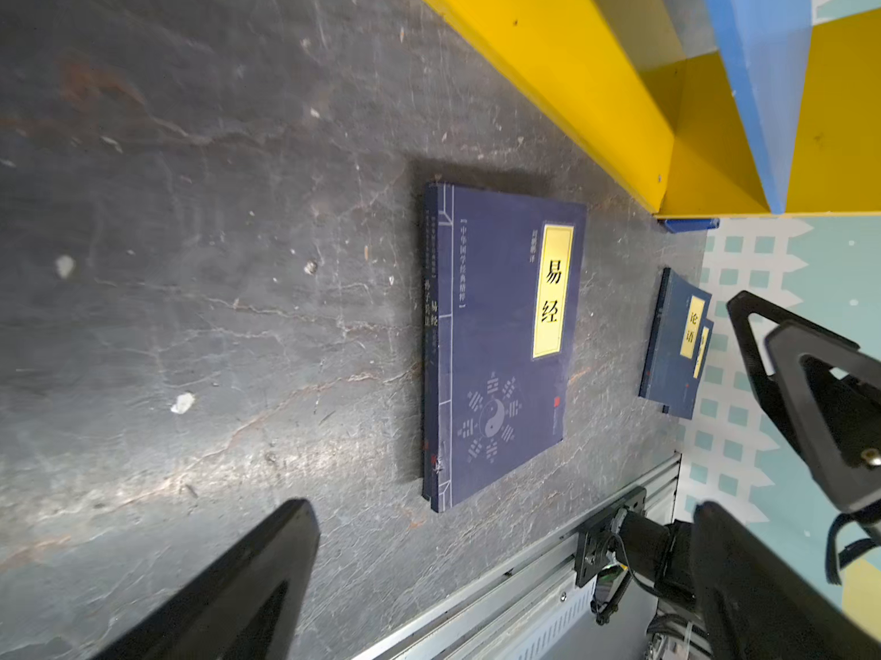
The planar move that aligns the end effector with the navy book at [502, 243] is 3 millimeters right and 10 millimeters up.
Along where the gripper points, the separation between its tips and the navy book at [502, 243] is 175 millimeters.
